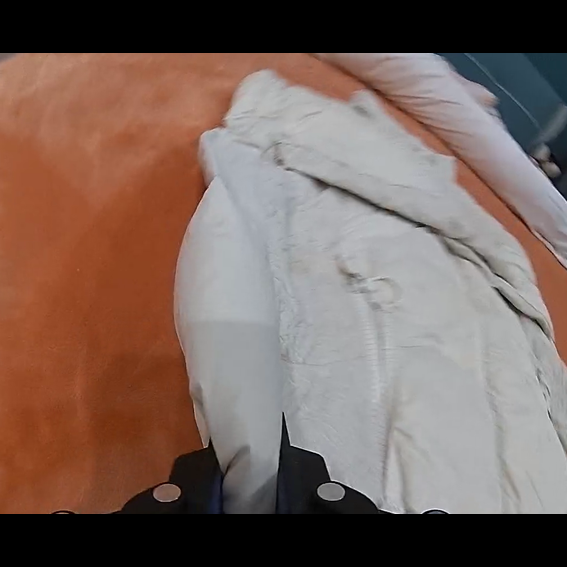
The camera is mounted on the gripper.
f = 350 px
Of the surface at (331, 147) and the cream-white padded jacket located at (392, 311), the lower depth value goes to the cream-white padded jacket located at (392, 311).
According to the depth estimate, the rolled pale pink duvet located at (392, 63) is 78 cm from the camera.
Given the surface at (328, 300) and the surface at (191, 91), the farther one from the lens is the surface at (191, 91).
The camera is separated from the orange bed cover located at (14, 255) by 18 cm.
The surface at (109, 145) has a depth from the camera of 27 cm.
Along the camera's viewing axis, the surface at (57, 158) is 24 cm out.
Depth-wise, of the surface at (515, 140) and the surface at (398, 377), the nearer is the surface at (398, 377).
